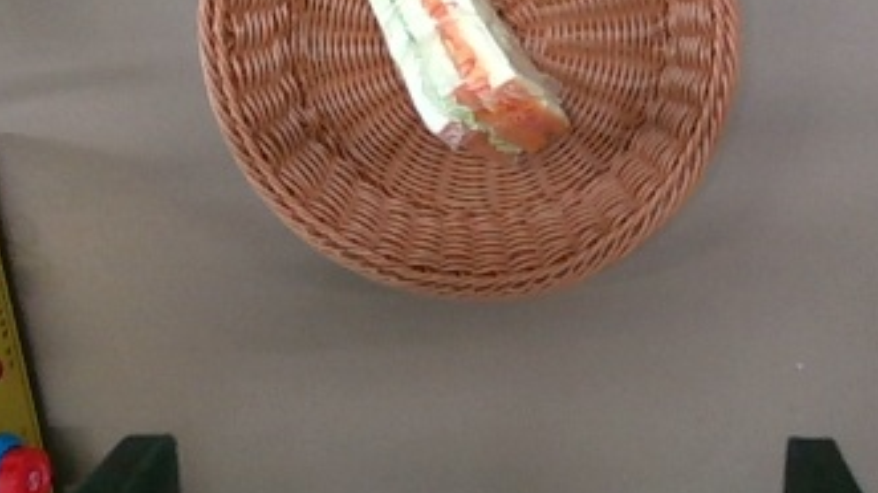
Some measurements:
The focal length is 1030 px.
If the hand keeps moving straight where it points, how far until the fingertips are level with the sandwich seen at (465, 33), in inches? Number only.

13.7

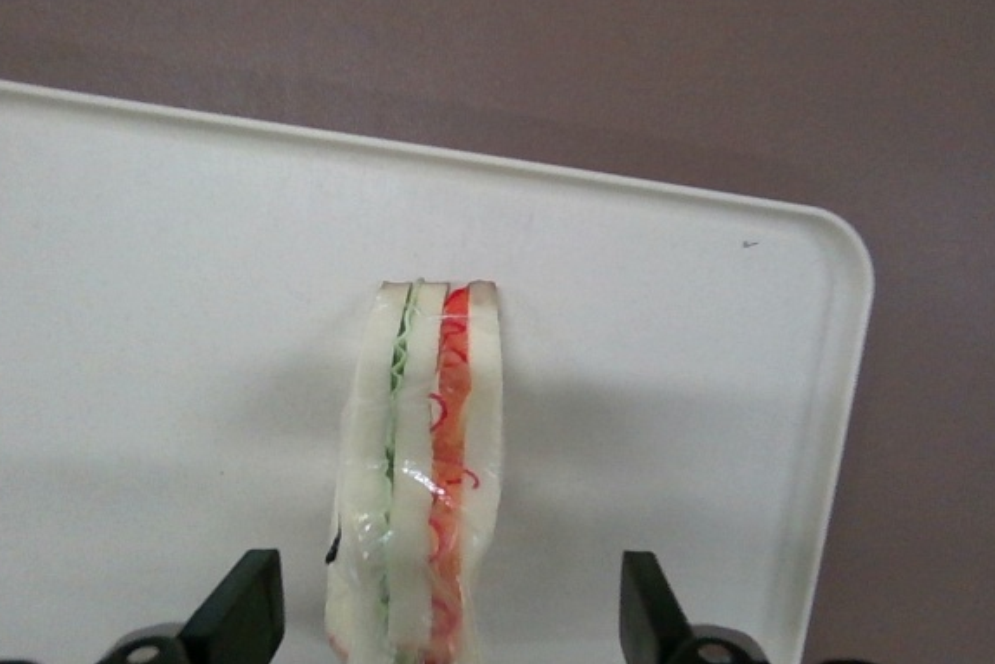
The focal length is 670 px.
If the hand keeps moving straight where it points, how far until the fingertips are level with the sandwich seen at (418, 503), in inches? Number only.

1.4

